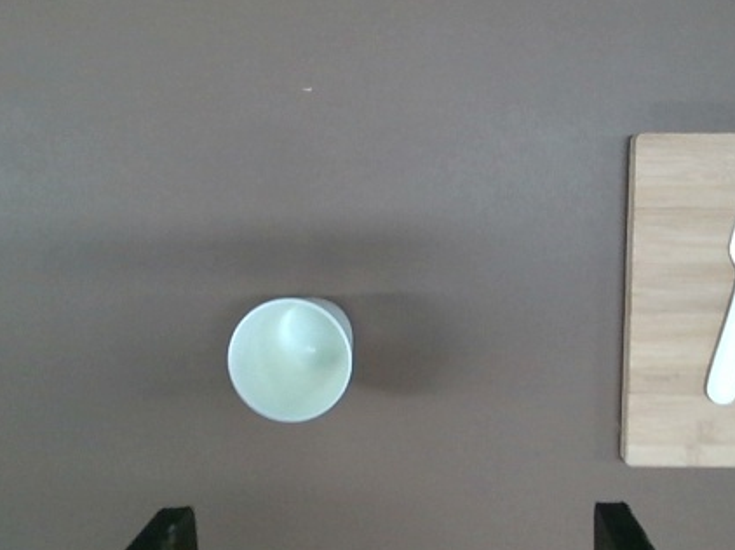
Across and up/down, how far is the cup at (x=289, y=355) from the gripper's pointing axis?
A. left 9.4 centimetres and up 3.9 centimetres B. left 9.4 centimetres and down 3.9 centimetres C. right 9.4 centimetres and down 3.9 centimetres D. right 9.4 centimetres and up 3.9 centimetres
B.
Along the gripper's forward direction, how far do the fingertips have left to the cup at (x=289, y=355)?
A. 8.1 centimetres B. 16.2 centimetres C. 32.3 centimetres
C.
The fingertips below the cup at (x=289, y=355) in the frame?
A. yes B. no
A.
